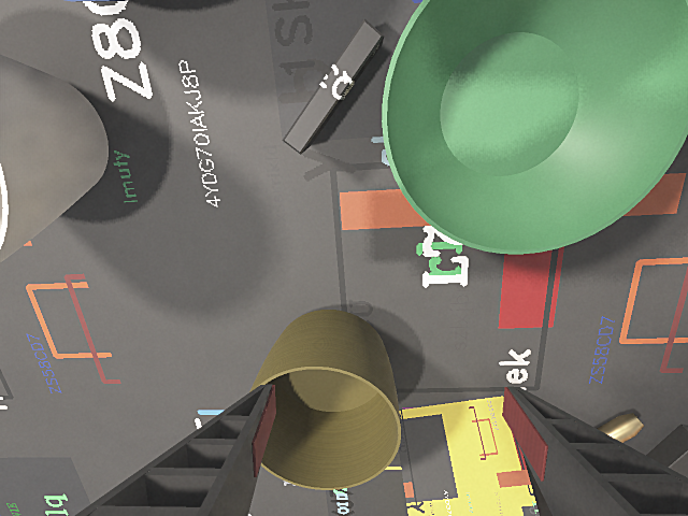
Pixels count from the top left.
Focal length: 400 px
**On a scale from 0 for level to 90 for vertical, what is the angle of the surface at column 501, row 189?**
44 degrees.

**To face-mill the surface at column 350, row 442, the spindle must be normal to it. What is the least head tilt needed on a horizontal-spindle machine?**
4 degrees.

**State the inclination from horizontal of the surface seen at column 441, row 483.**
47 degrees.

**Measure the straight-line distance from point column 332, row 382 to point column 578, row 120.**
17.6 centimetres.

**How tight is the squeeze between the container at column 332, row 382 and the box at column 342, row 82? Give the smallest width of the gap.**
8.3 centimetres.

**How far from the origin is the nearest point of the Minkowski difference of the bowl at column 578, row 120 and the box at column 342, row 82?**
0.8 centimetres.

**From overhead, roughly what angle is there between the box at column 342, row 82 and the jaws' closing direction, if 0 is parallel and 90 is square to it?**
52 degrees.

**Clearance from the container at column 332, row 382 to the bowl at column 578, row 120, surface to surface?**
6.6 centimetres.

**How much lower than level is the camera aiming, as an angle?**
68 degrees.

